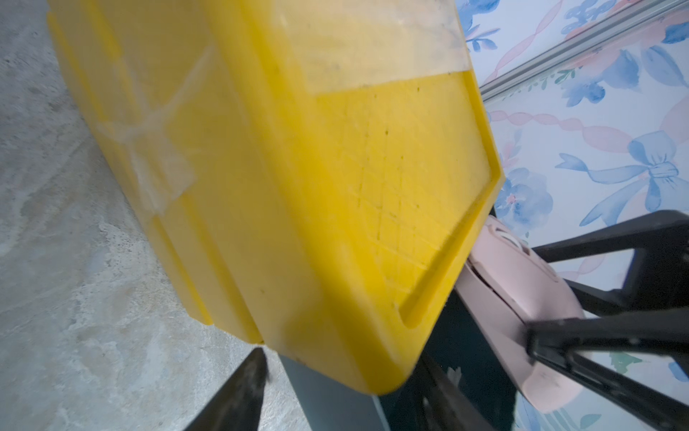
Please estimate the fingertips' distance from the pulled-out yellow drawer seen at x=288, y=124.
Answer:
8.3 centimetres in a straight line.
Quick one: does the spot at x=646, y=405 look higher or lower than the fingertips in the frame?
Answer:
The spot at x=646, y=405 is lower in the frame.
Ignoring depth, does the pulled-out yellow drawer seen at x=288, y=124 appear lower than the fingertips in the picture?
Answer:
No.
